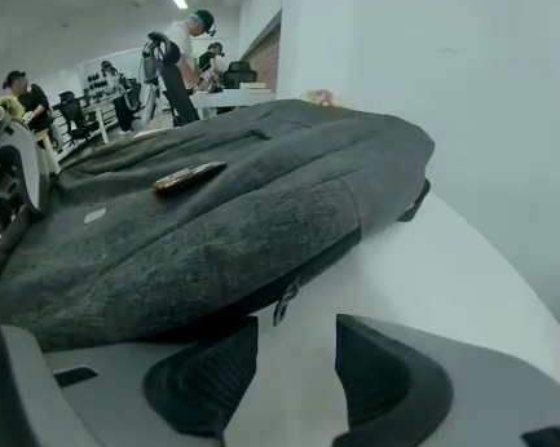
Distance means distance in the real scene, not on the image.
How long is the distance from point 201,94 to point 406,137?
1.892 meters

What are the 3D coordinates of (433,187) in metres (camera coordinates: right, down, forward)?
(0.406, -0.094, 0.420)

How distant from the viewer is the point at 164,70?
0.710 m

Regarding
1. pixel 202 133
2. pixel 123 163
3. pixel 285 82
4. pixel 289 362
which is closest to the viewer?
pixel 289 362

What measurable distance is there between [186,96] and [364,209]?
47.32 inches

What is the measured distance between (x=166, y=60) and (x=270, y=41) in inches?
63.39

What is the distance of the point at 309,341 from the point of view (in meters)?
0.111

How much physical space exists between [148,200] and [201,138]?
0.143 m

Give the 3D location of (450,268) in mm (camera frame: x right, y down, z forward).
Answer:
(167, 46, 148)

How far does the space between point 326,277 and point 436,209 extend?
0.208 metres

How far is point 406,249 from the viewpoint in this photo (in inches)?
6.58

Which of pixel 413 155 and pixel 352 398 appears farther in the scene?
pixel 413 155

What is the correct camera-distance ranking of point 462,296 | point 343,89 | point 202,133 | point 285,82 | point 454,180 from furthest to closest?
point 285,82 > point 343,89 > point 454,180 > point 202,133 > point 462,296

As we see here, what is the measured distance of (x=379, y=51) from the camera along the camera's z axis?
475mm

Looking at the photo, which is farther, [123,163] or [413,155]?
[123,163]

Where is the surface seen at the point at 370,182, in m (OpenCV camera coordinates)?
(0.053, -0.024, 0.105)

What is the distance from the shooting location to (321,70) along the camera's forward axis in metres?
0.727

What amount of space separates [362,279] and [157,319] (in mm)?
138

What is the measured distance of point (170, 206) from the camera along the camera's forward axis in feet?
0.501

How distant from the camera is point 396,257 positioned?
0.525 feet

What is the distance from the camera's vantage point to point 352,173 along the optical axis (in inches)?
4.15

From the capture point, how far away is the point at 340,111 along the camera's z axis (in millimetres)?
241

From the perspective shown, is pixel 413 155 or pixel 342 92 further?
pixel 342 92
